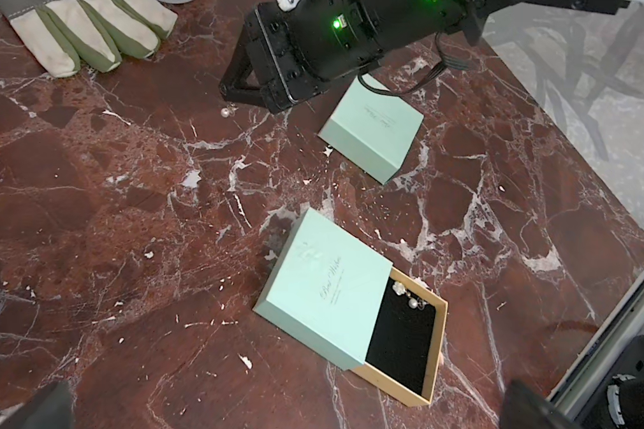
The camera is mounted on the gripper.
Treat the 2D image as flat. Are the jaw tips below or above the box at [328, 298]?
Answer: Below
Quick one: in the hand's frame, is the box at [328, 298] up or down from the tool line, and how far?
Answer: Down 16.6 centimeters
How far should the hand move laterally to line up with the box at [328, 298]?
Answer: Right 3.6 centimeters
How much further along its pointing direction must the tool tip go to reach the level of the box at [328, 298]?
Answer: 20.7 centimeters
